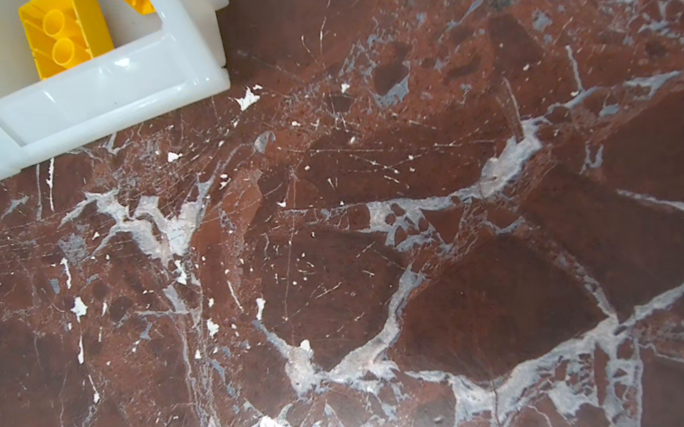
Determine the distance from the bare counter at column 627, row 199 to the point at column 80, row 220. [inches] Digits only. 10.9
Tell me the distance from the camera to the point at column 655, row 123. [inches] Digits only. 6.3
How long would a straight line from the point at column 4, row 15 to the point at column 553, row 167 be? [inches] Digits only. 10.9
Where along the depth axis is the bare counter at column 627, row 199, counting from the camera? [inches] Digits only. 6.3
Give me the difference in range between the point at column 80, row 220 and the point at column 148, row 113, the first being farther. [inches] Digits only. 1.6
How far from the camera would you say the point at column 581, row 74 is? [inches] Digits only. 6.8
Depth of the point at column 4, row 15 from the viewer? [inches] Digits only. 9.0
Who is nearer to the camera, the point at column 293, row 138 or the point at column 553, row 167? point at column 553, row 167
